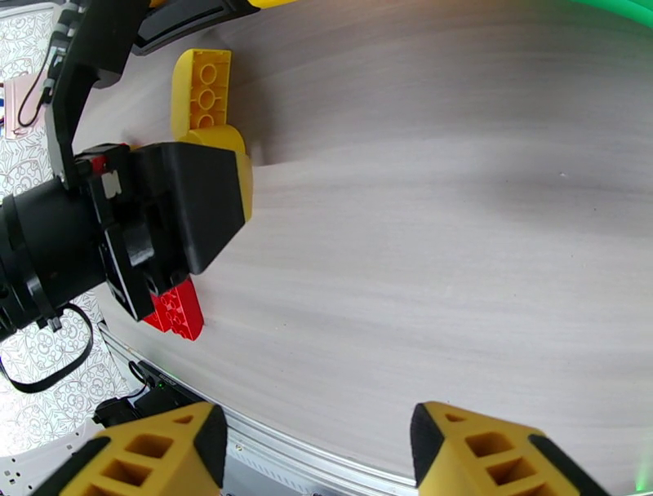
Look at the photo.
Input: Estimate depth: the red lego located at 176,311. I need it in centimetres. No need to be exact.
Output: Maybe 29 centimetres.
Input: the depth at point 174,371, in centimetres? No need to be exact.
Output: Maybe 41 centimetres.
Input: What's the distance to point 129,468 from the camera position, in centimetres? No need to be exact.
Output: Around 5 centimetres.
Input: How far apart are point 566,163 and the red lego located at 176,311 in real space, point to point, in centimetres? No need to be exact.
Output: Looks like 31 centimetres.
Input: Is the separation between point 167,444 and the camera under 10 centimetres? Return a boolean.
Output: true
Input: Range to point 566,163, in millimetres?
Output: Estimated at 112 millimetres.
